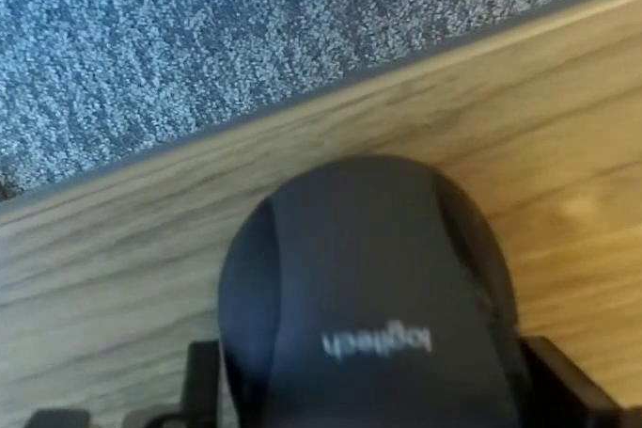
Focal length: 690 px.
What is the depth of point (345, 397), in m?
0.132
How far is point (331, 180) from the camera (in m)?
0.154
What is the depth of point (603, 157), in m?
0.155
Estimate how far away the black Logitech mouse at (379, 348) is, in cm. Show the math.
Actual size: about 6.0 cm
Opposite edges: (227, 373), (516, 326)
Size in pixels = sqrt((516 - 227)^2 + (373 - 326)^2) = 293 px
Distance = focal length * actual size / size in pixels = 690 * 6.0 / 293 = 14.1 cm
